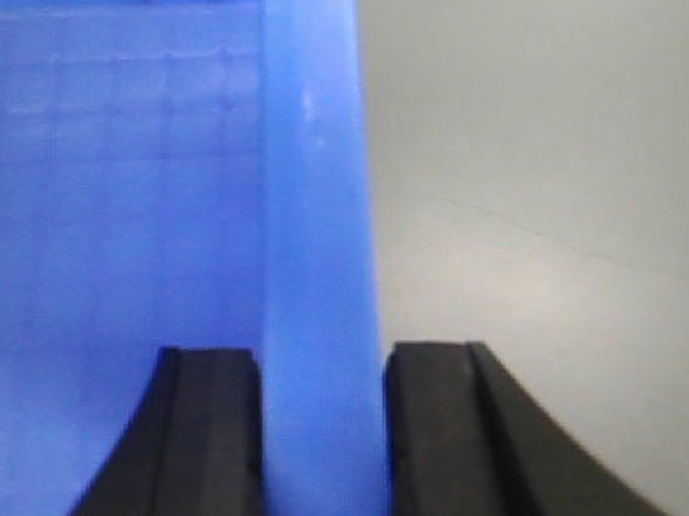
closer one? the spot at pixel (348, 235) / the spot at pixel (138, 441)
The spot at pixel (138, 441).
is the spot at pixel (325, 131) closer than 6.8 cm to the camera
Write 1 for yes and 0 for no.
0
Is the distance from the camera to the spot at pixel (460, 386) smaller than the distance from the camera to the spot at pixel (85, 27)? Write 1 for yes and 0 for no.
1
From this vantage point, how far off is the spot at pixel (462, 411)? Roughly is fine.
10 cm.
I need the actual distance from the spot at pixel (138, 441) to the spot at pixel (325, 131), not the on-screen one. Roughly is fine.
6 cm.
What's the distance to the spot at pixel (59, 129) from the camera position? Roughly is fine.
30 cm.
